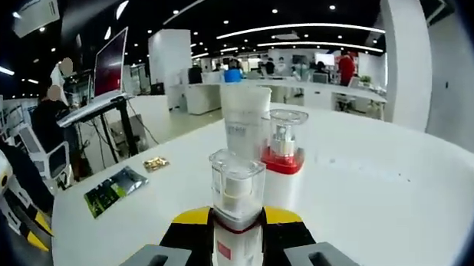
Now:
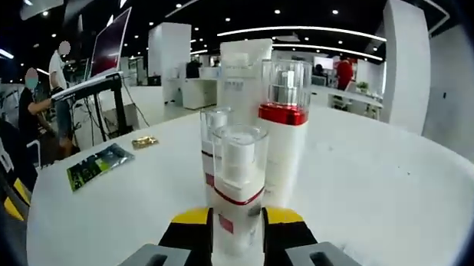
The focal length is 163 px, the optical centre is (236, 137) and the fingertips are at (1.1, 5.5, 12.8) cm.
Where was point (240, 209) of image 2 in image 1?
[238, 236]
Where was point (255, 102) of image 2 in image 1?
[256, 147]
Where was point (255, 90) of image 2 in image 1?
[256, 135]
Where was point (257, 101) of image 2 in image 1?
[258, 146]
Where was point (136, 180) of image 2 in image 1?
[154, 204]
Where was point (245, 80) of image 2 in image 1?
[247, 126]
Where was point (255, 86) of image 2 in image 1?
[256, 131]
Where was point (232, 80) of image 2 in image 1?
[236, 126]
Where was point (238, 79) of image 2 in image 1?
[241, 125]
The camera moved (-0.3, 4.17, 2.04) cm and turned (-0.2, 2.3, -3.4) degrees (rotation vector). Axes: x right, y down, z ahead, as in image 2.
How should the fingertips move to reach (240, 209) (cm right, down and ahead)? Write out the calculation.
In image 1: (238, 236)
Lens distortion: too large to triangulate
Depth ≈ 9.5 cm
Right of the camera ≈ 0.2 cm
Down from the camera ≈ 4.6 cm
From the fingertips = (right, down, depth) - fingertips = (0.2, 4.6, 9.5) - (1.1, 5.5, 12.8) = (-0.9, -0.9, -3.3) cm
Between the fingers? maybe
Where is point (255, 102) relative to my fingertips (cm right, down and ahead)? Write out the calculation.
In image 1: (256, 147)
Lens distortion: small
Corrected for the turn = (256, 147) rotated by (0.2, -2.3, 3.4) degrees = (249, 147)
Parallax in y = 147 - 102 = 45 px
Pixels from centre = 147 - 137 = 10 px
Depth = (focal length × move down - pixels from centre × move ahead) / parallax = (163 × 4.17 - 10 × 2.04) / 45 = (679.71 - 20.4) / 45 = 659.31 / 45 = 14.7 cm
Right of the camera = (x - centre x) × depth / focal length = (255 - 236) × 14.7 / 163 = 1.7 cm
Down from the camera = (y - centre y) × depth / focal length = (102 - 137) × 14.7 / 163 = -3.2 cm
From the fingertips = (right, down, depth) - fingertips = (1.7, -3.2, 14.7) - (1.1, 5.5, 12.8) = (0.6, -8.7, 1.9) cm
Between the fingers? no
